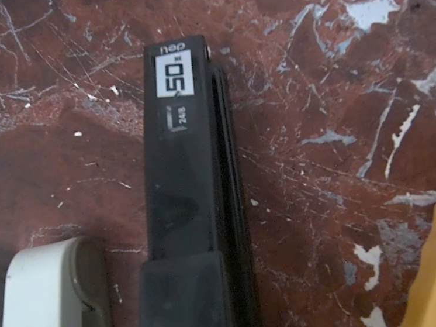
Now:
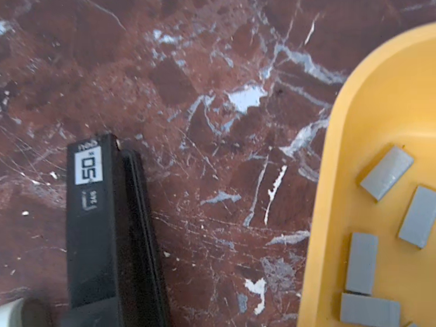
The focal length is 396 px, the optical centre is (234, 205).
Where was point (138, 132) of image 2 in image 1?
[224, 45]
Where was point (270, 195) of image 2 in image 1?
[395, 140]
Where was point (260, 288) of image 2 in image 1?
[374, 257]
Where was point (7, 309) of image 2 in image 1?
[58, 250]
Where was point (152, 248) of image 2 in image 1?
[238, 193]
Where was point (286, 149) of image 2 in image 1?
[421, 83]
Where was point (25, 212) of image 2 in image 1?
[77, 133]
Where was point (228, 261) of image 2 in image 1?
[333, 220]
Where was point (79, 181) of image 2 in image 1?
[162, 93]
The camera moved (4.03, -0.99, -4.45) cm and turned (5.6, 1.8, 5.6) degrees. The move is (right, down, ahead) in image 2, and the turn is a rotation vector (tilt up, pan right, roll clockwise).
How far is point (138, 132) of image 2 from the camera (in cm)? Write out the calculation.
Same point in image 1: (224, 45)
Lens distortion: small, but non-square pixels can throw off triangulation
Depth by eye ≈ 23.2 cm
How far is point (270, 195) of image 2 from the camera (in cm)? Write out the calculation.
Same point in image 1: (395, 140)
Lens distortion: small
Corrected for the turn = (395, 140) rotated by (-5.6, -1.8, -5.6) degrees = (374, 165)
Shift in x = 374 − 270 = 104 px
Pixels from centre = 374 − 234 = 140 px
Depth = (focal length × move right − pixels from centre × move ahead) / shift = (396 × 4.03 − 140 × (-4.45)) / 104 = (1595.88 − (-623)) / 104 = 2218.88 / 104 = 21.3 cm
